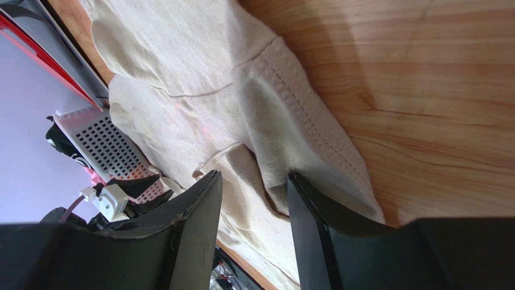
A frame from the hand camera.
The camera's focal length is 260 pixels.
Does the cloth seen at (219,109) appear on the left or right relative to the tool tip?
Left

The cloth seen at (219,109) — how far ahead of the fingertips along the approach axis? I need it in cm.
Around 4.2 cm

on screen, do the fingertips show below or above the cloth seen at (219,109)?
Below

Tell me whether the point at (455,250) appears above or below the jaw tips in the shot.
Below

